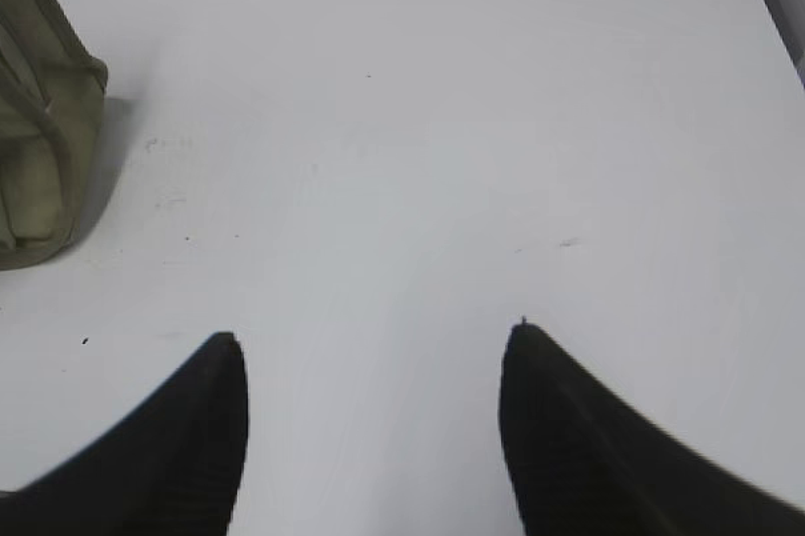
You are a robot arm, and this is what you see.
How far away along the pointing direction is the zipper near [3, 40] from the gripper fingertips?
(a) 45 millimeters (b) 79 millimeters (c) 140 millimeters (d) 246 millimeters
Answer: d
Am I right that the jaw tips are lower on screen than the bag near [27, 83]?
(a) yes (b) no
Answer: a
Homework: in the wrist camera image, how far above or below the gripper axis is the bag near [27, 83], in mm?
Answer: Up 8 millimeters
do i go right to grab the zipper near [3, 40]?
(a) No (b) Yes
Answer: a
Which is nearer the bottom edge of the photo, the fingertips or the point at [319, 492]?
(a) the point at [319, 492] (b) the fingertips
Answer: a
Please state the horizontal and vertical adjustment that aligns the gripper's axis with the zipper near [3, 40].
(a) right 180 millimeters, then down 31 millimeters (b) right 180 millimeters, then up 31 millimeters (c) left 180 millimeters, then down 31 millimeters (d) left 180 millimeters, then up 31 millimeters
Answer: d
